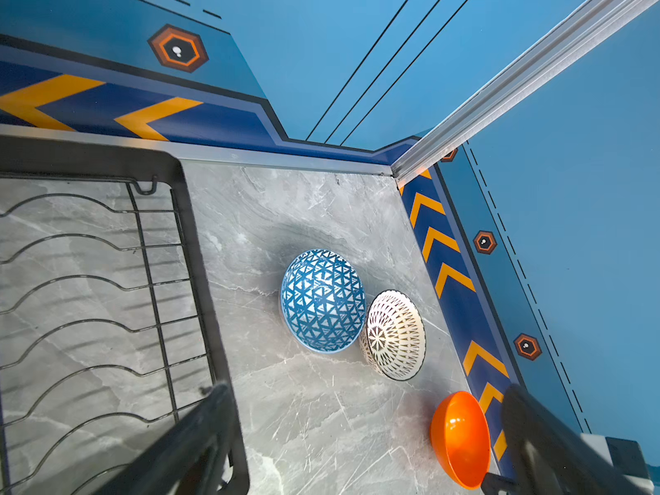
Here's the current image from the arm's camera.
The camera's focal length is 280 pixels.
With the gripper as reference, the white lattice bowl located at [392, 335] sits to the right.
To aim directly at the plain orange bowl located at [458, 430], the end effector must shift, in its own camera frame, down.
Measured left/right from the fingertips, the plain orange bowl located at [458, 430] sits 147 millimeters right.
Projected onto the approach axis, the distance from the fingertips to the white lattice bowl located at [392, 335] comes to 264 millimeters.
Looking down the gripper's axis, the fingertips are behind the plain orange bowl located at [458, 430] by 211 millimeters.
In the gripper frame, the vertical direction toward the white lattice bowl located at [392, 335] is down.
